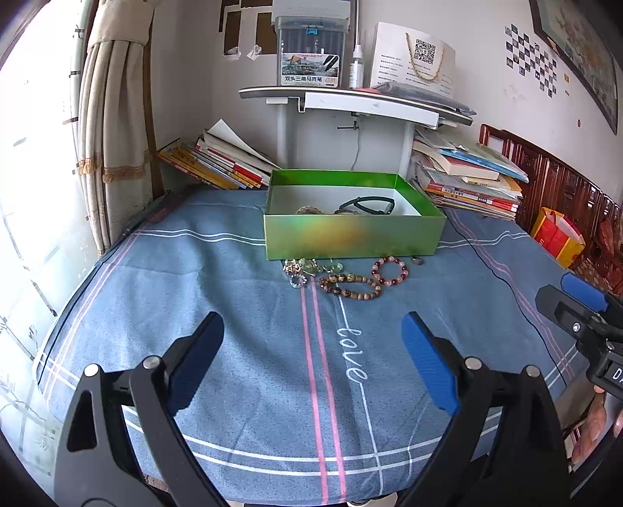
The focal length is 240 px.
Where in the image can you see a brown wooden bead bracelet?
(351,287)

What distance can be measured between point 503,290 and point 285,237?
1.180ft

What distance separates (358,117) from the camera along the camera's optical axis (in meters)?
0.574

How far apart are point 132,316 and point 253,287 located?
0.552ft

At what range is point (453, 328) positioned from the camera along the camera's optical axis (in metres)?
0.245

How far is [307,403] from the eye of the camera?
0.177 m

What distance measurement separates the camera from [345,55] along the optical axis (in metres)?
0.398

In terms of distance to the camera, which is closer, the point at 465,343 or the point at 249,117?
the point at 465,343

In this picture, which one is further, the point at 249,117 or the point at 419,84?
the point at 249,117

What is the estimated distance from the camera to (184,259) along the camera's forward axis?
1.081 feet

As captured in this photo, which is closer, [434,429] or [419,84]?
[434,429]

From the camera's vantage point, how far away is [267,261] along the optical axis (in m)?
0.340

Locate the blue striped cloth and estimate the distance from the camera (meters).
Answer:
(241,351), 0.218 meters

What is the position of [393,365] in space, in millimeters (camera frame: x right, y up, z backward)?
(83, -119, -210)

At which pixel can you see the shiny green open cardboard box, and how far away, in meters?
(352, 234), 0.329 meters

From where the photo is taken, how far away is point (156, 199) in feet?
1.519

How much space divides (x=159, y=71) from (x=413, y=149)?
0.701 metres

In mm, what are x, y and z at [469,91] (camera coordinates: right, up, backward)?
(521, 514, -535)

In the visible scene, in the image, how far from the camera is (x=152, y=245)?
0.355 metres

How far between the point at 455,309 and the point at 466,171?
13.61 inches
